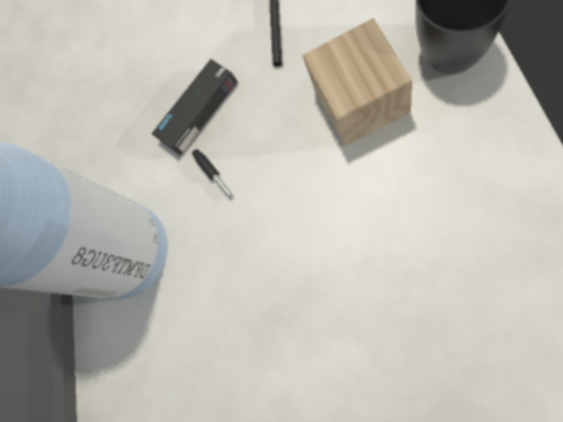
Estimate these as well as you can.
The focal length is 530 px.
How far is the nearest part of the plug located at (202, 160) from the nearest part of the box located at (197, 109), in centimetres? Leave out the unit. 0.8
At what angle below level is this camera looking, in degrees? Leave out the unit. 72
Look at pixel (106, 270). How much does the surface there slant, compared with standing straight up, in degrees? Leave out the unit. 0
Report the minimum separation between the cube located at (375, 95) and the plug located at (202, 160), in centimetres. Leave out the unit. 7.6
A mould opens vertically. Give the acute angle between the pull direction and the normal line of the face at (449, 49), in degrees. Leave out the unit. 88
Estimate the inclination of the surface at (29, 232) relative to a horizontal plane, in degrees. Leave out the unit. 63
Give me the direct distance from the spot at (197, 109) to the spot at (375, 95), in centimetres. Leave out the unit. 12.0
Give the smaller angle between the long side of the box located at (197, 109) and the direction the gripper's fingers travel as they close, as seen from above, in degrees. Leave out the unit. 53
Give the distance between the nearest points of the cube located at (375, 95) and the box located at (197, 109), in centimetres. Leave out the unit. 5.2
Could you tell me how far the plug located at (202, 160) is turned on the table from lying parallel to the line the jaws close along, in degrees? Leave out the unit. 50
